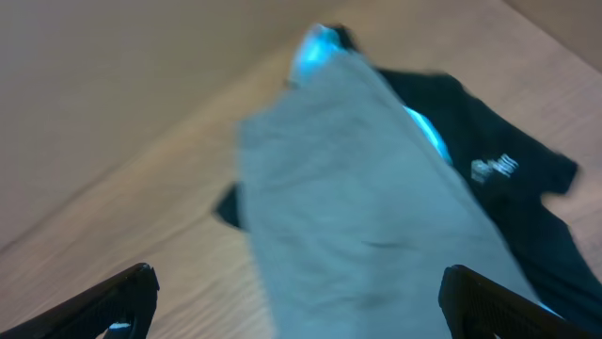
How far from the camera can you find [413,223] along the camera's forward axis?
1.011ft

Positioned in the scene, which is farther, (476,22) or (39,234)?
(39,234)

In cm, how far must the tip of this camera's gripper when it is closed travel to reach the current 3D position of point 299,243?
24.4

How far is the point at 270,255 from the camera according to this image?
1.128ft

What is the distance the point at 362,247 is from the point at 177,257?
25.9cm

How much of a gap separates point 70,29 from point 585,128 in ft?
1.760

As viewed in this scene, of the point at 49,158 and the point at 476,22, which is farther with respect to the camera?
the point at 49,158

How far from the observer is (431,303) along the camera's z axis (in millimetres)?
283

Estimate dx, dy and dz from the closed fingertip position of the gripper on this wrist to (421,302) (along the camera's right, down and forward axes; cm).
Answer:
(11.6, 9.2, 19.0)

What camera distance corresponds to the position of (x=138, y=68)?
378 millimetres

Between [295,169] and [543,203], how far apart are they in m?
0.255

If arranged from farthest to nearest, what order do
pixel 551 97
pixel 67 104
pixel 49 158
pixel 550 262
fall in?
pixel 49 158 → pixel 67 104 → pixel 551 97 → pixel 550 262

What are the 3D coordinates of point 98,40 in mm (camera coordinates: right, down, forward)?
(-215, -137, 325)

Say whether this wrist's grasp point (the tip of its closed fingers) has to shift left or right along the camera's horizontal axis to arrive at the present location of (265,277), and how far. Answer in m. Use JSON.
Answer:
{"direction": "left", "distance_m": 0.036}

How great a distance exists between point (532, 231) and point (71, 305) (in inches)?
14.01

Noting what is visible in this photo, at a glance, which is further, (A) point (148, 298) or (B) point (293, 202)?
(B) point (293, 202)

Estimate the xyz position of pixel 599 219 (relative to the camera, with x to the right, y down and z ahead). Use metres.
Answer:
(0.289, 0.050, 0.290)

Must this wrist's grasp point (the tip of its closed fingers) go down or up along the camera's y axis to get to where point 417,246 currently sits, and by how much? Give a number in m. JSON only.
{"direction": "down", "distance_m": 0.043}

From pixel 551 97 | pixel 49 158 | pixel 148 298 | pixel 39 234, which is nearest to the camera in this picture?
pixel 148 298

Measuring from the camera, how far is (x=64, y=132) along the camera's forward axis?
395 millimetres

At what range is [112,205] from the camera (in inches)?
18.90

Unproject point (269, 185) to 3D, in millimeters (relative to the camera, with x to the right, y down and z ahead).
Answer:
(-34, 21, 366)

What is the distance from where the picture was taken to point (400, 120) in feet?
1.123

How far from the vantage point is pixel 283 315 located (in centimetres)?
32.4

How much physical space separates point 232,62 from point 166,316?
1.193ft

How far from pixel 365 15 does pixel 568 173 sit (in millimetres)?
314

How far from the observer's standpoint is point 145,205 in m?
0.460
